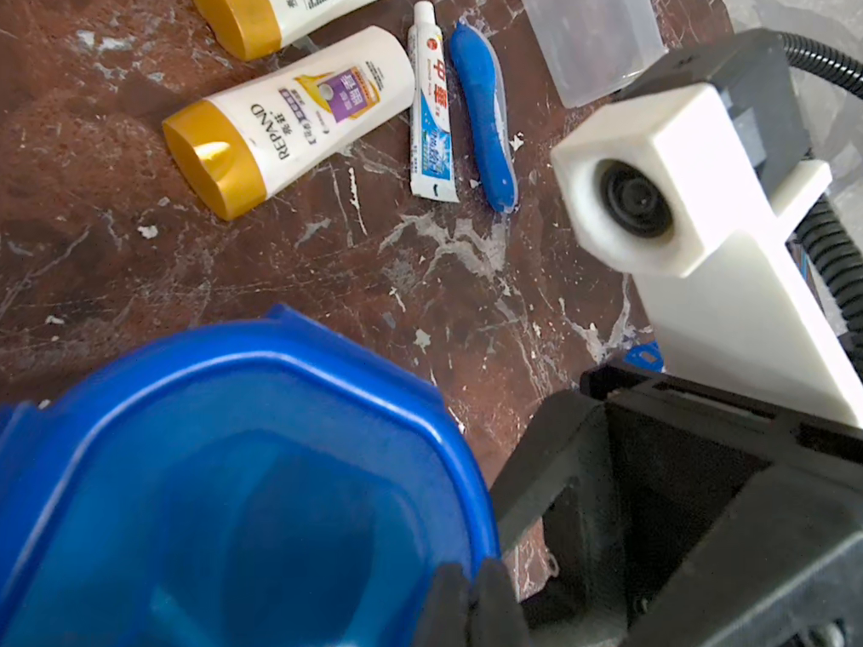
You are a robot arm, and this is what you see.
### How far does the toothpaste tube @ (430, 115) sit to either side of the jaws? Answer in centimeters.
2.0 centimeters to the left.

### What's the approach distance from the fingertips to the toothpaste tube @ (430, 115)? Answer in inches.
9.6 inches.

